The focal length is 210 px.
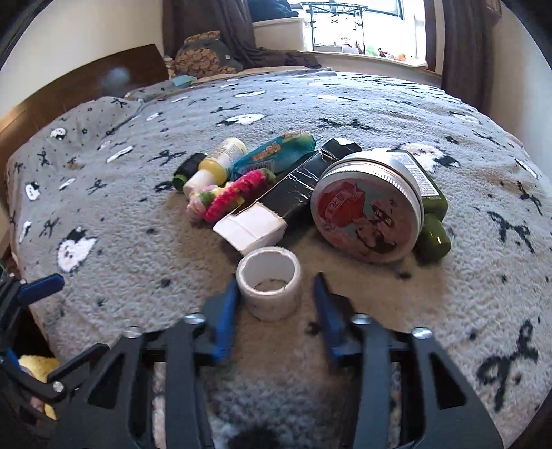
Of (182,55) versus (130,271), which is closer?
(130,271)

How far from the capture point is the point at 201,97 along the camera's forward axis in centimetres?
60.8

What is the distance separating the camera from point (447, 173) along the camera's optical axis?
181mm

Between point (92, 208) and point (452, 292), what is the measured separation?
401mm

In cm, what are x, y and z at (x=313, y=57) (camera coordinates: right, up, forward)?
(26.9, 120.4, 114.2)

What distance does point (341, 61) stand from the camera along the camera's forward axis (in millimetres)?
1137

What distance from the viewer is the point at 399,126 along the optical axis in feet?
0.911

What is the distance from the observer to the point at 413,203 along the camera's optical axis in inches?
3.45

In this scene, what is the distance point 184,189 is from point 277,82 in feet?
2.146

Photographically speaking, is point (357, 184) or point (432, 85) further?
point (432, 85)

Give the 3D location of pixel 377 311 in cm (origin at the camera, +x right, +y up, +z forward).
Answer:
(5.7, -4.6, 10.1)

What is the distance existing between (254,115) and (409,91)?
54.3 centimetres

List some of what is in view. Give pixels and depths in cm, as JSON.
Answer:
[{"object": "white tape roll", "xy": [271, 283], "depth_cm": 12.3}]

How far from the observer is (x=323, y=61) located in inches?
46.36

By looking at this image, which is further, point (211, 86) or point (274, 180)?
point (211, 86)

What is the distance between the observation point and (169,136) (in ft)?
1.225

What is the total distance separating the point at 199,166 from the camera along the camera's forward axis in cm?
19.4

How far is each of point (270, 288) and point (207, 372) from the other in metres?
0.061
